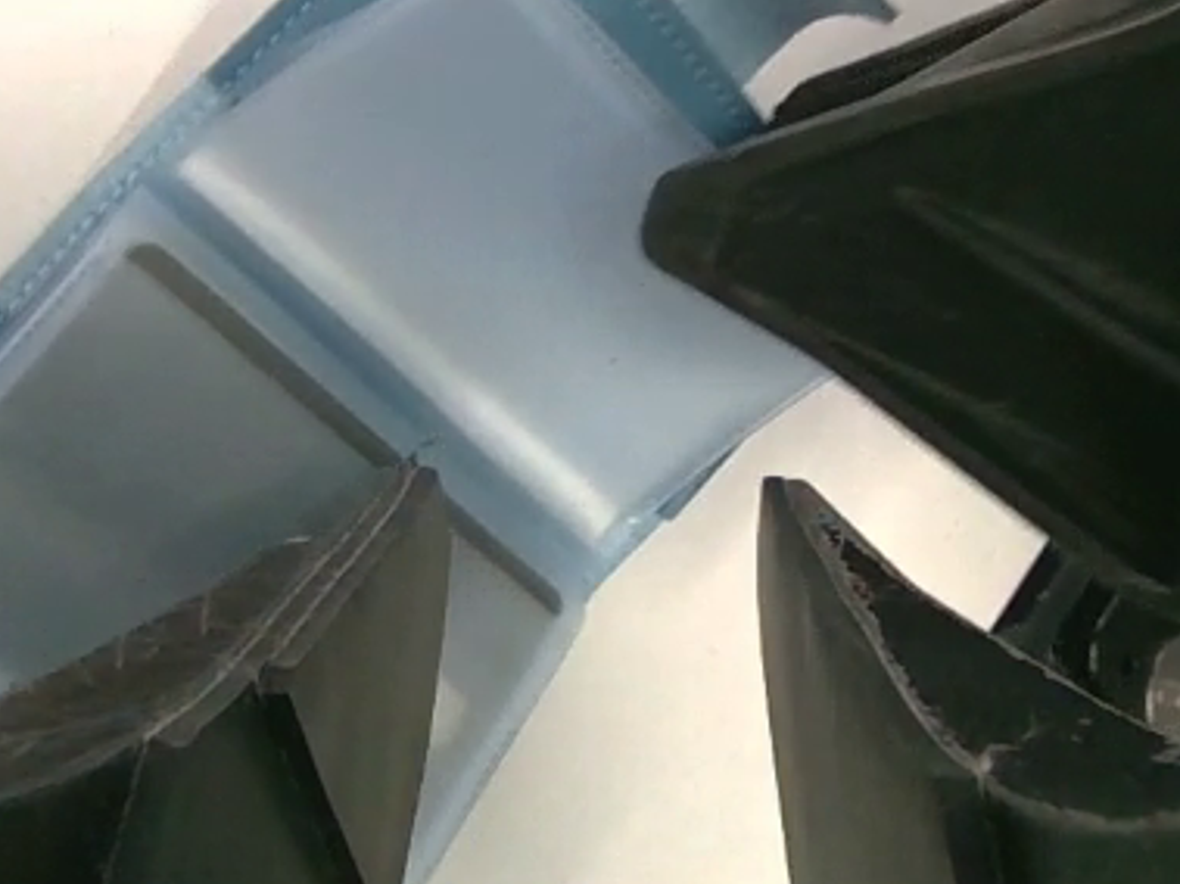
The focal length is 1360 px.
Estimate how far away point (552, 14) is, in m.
0.200
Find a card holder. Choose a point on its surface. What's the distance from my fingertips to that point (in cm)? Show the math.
Where the fingertips would meet: pixel (594, 499), depth ~ 14.9 cm
Card holder: pixel (340, 287), depth ~ 20.1 cm
Forward = object depth - fingertip depth = 20.1 - 14.9 = 5.2 cm
Right of the fingertips ~ -3.9 cm
Down from the fingertips ~ -2.6 cm
Distance = sqrt(forward**2 + right**2 + down**2) = sqrt(5.2**2 + (-3.9)**2 + (-2.6)**2) = 7.0 cm
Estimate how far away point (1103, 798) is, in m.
0.063
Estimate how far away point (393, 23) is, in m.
0.191
